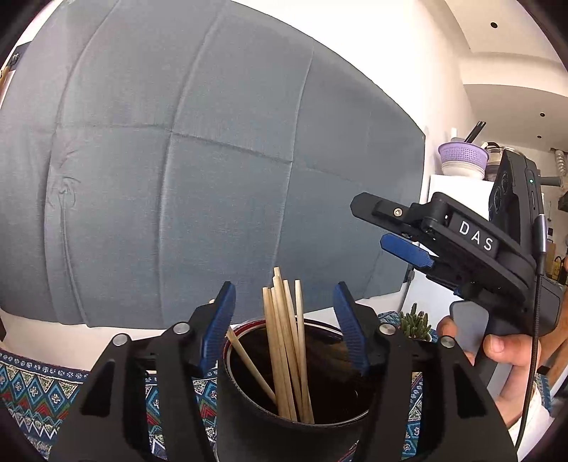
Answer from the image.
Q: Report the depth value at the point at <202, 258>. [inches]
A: I'd estimate 12.5 in.
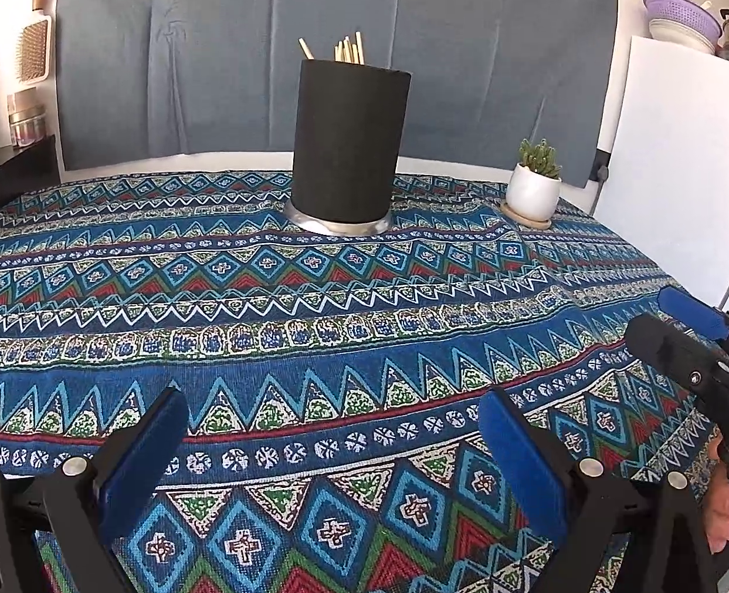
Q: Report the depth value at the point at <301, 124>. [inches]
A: I'd estimate 12.2 in.
